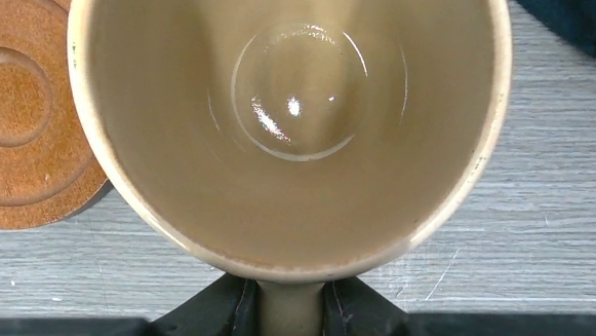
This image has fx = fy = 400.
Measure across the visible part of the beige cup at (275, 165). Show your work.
Physical span: about 7.7 cm
Endpoints: (103, 165), (483, 165)
Span in pixels = 483 - 103 = 380 px
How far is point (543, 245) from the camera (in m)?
0.179
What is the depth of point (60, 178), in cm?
17.0
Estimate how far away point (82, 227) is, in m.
0.182
